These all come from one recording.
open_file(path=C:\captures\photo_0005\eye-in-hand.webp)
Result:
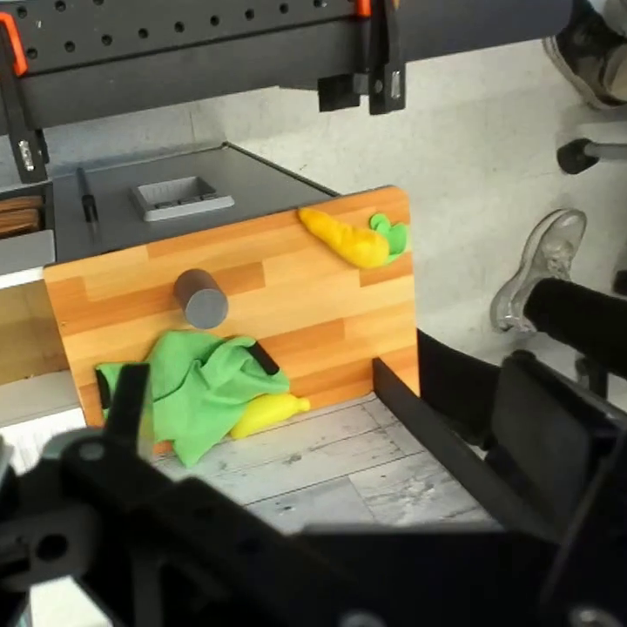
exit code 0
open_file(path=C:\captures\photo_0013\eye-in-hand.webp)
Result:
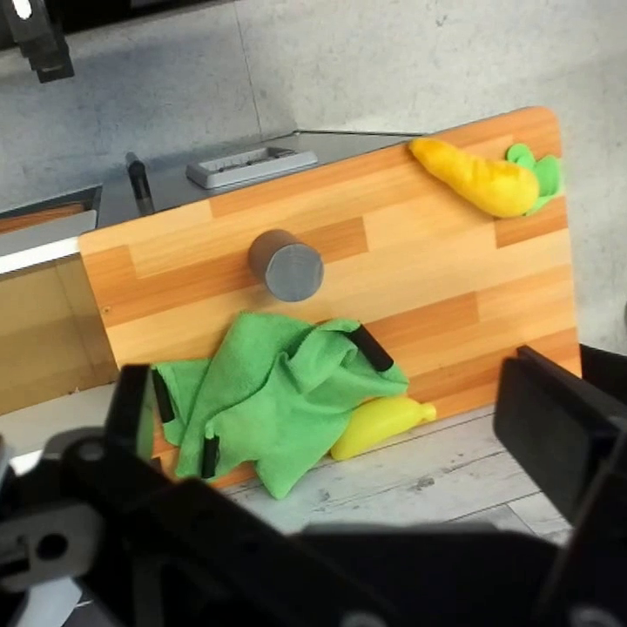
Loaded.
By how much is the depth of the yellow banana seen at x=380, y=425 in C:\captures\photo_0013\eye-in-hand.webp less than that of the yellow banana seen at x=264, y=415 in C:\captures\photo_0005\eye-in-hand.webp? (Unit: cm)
18.1 centimetres

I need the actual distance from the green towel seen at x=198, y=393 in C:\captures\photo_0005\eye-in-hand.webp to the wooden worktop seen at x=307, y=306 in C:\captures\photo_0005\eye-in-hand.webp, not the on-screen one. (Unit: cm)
15.7 centimetres

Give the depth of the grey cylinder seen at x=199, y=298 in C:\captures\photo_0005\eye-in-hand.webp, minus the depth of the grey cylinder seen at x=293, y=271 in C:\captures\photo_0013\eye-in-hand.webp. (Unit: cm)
15.7 centimetres

